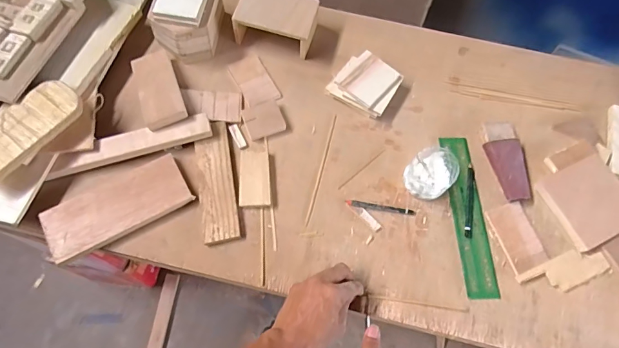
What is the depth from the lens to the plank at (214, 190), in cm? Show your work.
Edge pixels: (213, 122), (227, 241)
Physical span across the line of sight ≈ 18.2 cm
Apparent span = √((227 − 213)² + (241 − 122)²) = 120 px
Focal length ≈ 410 px
Distance = focal length × physical span ÷ apparent span = 410 × 18.2 ÷ 120 = 62.2 cm
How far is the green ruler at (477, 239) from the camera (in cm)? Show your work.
Edge pixels: (450, 137), (484, 299)
Physical span across the line of sight ≈ 25.2 cm
Apparent span = √((484 − 450)² + (299 − 137)²) = 166 px
Distance = focal length × physical span ÷ apparent span = 410 × 25.2 ÷ 166 = 62.2 cm
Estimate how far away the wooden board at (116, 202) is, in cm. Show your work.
Edge pixels: (46, 243), (182, 175)
Physical span across the line of sight ≈ 22.1 cm
Apparent span = √((182 − 46)² + (243 − 175)²) = 152 px
Distance = focal length × physical span ÷ apparent span = 410 × 22.1 ÷ 152 = 59.6 cm
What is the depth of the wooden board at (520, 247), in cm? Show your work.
Edge pixels: (490, 208), (527, 280)
Physical span across the line of sight ≈ 11.9 cm
Apparent span = √((527 − 490)² + (280 − 208)²) = 81 px
Distance = focal length × physical span ÷ apparent span = 410 × 11.9 ÷ 81 = 60.2 cm
